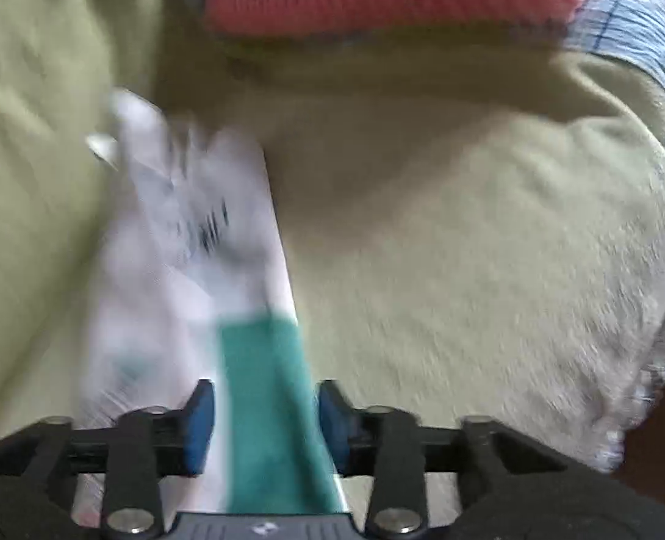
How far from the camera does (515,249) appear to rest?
19.6cm

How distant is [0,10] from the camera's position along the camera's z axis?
0.418 meters

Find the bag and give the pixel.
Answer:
(183, 230)

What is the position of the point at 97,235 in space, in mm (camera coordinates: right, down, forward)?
(-325, -50, 576)

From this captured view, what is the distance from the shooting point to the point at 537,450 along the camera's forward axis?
0.078 m

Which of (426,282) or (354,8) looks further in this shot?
(354,8)

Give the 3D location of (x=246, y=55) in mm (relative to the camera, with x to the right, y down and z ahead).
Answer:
(-108, -293, 565)

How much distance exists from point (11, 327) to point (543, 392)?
67.5 centimetres

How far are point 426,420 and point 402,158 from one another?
0.521 ft

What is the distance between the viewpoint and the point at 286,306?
23.5 centimetres

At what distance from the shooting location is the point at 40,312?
0.567 metres

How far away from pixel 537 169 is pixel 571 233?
0.127ft

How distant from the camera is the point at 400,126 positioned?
29.7 cm

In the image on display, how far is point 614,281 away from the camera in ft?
0.618

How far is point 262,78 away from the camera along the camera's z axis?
21.91 inches

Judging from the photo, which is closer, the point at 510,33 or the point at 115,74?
the point at 510,33

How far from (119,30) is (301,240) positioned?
0.459 m

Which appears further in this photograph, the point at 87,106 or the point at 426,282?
the point at 87,106
